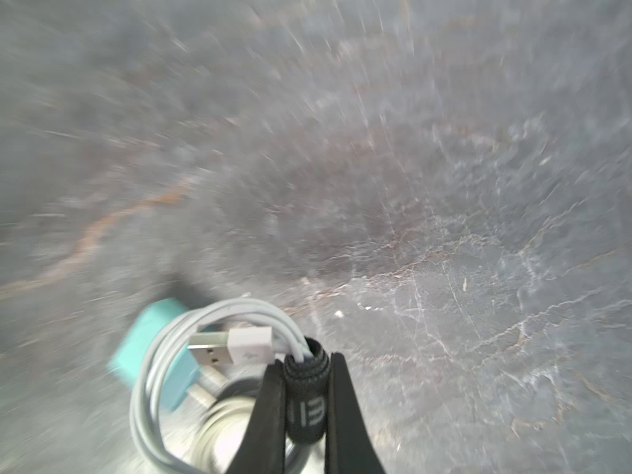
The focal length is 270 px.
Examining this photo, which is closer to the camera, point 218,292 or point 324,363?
point 324,363

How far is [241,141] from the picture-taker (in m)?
0.186

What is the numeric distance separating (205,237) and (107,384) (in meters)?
0.111

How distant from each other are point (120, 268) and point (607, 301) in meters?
0.333

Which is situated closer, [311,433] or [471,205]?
[311,433]

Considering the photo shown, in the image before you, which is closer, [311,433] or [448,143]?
[311,433]

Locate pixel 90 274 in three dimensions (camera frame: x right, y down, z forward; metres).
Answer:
(-0.156, 0.024, 0.172)

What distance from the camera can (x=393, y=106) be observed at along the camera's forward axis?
0.196m

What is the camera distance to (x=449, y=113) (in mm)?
198

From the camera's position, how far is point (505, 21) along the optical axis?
0.679 feet

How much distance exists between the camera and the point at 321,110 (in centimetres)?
19.2

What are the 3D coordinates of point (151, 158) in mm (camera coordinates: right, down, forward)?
(-119, -52, 181)

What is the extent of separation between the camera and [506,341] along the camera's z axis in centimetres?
18.9

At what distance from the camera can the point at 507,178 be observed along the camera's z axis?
19.8 cm

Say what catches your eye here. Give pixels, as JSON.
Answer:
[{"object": "coiled white cable", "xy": [237, 309]}, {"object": "teal adapter", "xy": [148, 336]}]

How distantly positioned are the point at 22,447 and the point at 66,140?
0.638 feet

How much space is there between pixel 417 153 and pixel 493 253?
0.272 ft

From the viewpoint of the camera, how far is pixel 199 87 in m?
0.187
